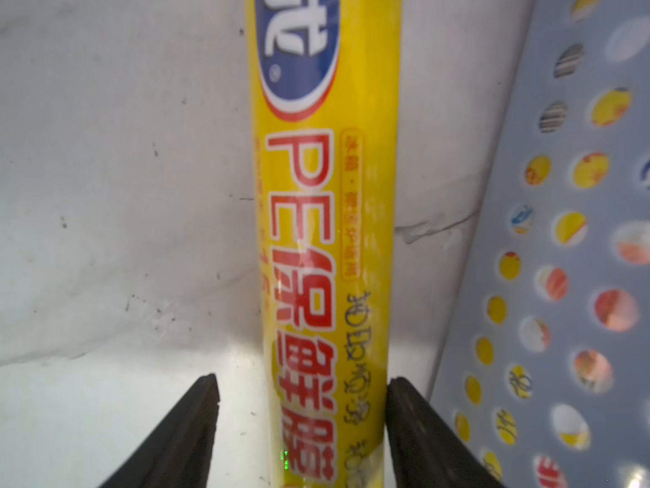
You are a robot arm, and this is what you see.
> Could you estimate how far the yellow-labelled plastic wrap roll is from the fingertips of the gripper? [cm] Digits only.
9.7
